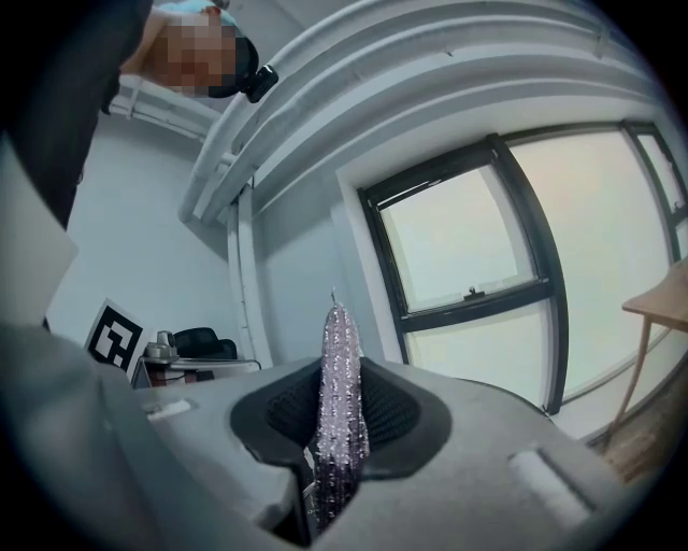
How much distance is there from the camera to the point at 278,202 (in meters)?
1.030

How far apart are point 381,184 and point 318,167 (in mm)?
406

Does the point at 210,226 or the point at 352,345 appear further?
the point at 210,226

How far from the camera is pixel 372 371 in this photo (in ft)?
0.267

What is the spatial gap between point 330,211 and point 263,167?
64.3cm

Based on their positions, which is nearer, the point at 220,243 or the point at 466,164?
the point at 466,164

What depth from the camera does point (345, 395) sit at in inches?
2.86

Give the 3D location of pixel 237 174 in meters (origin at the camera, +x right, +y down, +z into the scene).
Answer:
(-0.642, -0.589, 0.752)

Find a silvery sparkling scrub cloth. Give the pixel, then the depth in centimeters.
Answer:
[339,404], 6.9 centimeters

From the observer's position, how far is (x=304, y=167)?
2.969 feet

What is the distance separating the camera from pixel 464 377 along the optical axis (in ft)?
2.422

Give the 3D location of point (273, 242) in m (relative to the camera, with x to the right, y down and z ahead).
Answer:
(-0.502, -0.224, 1.046)

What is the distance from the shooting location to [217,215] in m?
1.017

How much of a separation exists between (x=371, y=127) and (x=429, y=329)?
118.2cm

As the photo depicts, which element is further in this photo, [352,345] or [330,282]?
[330,282]

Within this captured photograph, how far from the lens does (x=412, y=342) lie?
0.901 metres

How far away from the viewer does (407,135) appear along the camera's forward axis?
60.2 centimetres

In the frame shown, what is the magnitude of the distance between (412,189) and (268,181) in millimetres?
949
